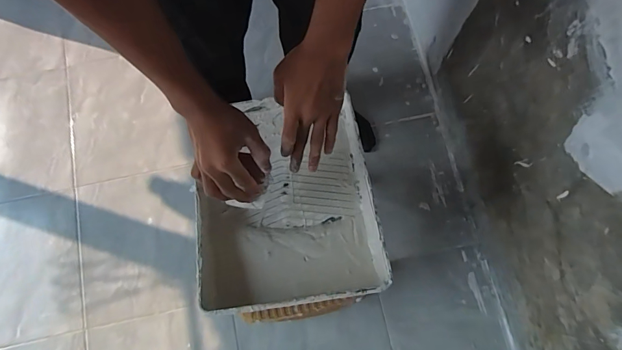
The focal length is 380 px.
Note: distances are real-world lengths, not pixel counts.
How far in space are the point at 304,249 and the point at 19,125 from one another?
1052 mm

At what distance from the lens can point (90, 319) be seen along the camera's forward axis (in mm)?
999

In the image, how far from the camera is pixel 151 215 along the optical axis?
1052mm

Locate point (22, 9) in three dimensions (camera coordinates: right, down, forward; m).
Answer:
(-0.918, -0.526, 1.204)

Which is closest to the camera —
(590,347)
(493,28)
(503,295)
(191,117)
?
(191,117)

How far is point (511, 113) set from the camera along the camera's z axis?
79.3 cm

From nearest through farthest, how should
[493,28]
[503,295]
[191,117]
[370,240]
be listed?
[191,117] < [370,240] < [493,28] < [503,295]

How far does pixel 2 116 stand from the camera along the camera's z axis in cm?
112.9

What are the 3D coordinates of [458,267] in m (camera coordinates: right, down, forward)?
(0.407, 0.255, 1.043)

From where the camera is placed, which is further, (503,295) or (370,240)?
(503,295)

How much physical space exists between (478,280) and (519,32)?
63.9 cm

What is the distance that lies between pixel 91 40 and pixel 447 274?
1.290 m

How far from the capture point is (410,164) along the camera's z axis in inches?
43.53

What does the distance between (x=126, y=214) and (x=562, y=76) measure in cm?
106.0

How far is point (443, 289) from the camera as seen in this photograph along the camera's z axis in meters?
1.034

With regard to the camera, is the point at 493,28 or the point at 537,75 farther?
the point at 493,28

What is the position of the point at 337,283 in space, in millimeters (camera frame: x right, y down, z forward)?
(41, 166, 581)

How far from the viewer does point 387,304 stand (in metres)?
1.020

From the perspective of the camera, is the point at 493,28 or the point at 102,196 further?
the point at 102,196

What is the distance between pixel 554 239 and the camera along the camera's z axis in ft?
2.393

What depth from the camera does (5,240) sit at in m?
1.055

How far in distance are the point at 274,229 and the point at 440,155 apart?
68.8 centimetres

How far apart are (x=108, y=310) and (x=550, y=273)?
41.69 inches
